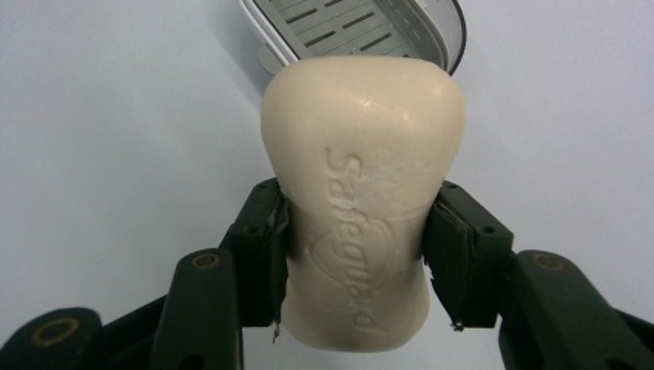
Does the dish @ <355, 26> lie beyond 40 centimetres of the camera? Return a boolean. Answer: False
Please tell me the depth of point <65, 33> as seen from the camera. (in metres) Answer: 0.206 metres
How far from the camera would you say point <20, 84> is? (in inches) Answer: 7.9 inches
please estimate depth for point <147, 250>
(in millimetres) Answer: 195 millimetres
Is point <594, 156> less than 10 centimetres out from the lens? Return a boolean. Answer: False
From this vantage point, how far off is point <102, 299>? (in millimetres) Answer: 190 millimetres
